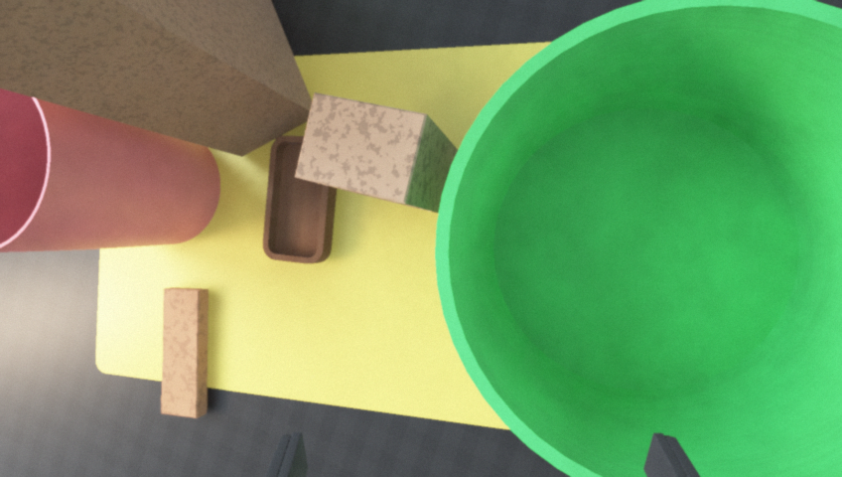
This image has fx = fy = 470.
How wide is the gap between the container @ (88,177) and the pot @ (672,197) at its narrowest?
161 millimetres
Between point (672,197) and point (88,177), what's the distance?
273 millimetres
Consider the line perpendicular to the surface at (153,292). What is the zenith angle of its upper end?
0 degrees
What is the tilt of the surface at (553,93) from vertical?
5 degrees
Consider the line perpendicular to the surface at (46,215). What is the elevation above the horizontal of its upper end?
0 degrees
